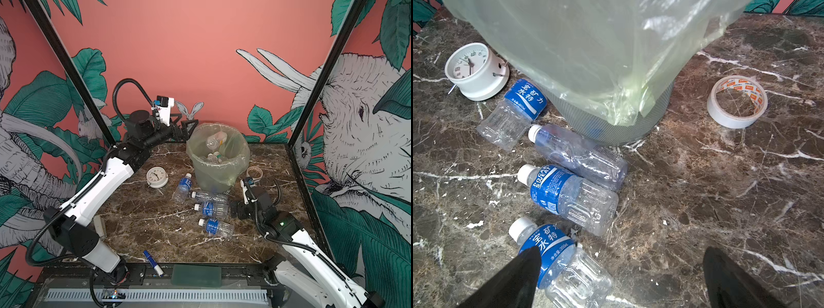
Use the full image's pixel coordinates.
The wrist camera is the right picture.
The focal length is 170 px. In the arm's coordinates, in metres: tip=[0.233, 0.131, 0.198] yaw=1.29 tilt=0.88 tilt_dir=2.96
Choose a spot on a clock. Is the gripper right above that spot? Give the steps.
Clock: at (479, 73)
Where the gripper would land: (633, 245)
Gap right in the picture ~ -0.301 m
Gap up in the picture ~ 0.301 m
Picture right, in the arm's axes = (cos(yaw), sin(yaw)) = (cos(1.29), sin(1.29)) = (0.277, 0.961)
Picture up, in the arm's axes = (-sin(yaw), cos(yaw)) = (-0.961, 0.277)
Move = gap right * picture right + gap up * picture up = -0.301 * (0.277, 0.961) + 0.301 * (-0.961, 0.277) = (-0.373, -0.206) m
Goal = tip + move = (0.233, 0.131) + (-0.373, -0.206) = (-0.140, -0.075) m
Distance to move = sqrt((-0.373)**2 + (-0.206)**2) = 0.426 m
Lined up (within 0.02 m)? 0.426 >= 0.02, so no
